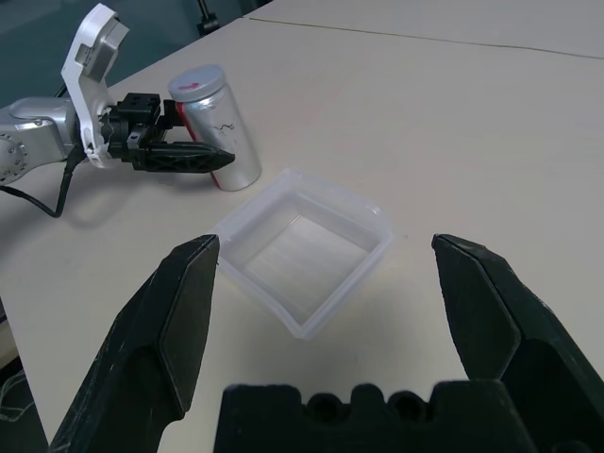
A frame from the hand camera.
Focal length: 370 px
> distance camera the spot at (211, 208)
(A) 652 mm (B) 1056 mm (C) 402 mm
C
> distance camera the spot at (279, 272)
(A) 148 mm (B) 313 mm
B
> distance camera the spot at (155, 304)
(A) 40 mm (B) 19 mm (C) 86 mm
C
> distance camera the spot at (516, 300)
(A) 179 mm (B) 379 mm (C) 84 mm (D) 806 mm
C
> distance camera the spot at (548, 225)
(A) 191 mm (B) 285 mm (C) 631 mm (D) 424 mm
B
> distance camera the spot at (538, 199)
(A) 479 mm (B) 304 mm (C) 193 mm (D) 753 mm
B
